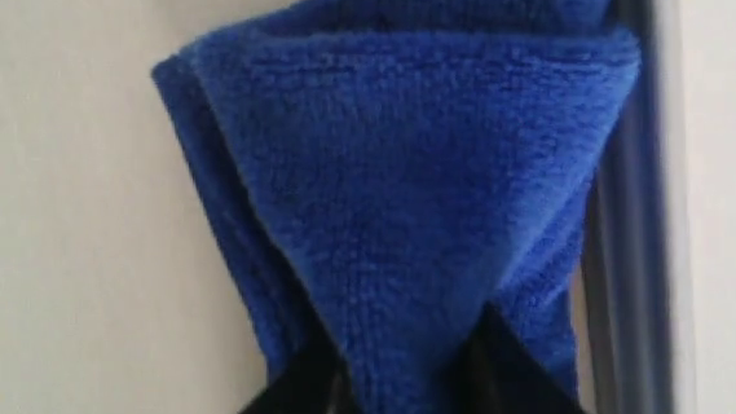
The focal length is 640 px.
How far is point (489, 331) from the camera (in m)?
0.095
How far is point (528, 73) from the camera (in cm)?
9.2
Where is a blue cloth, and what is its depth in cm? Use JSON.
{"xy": [415, 170], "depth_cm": 9.2}
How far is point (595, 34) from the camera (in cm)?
9.8
